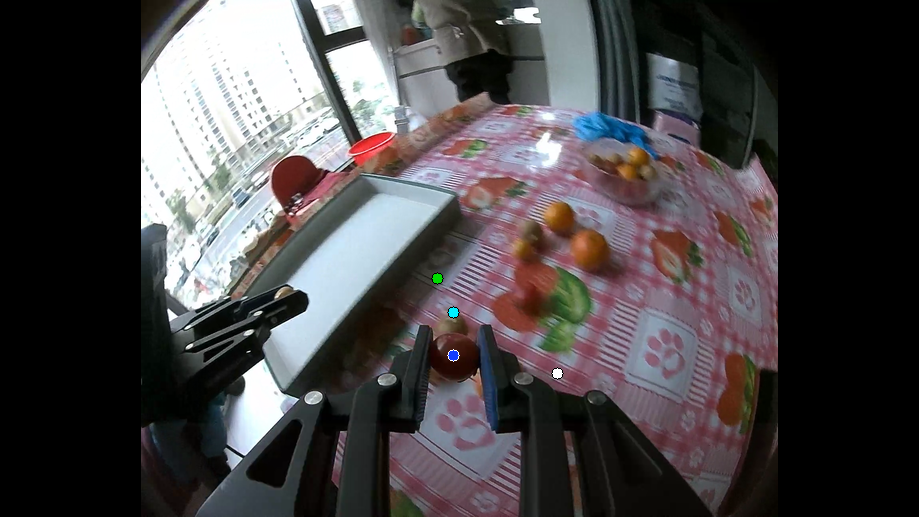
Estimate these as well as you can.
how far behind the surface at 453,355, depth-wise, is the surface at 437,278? 14.7 centimeters
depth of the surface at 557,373 16.4 centimeters
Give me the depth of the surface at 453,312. 22.0 centimeters
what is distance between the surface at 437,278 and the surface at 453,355 15.0 centimeters
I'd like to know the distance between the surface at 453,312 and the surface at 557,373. 10.6 centimeters
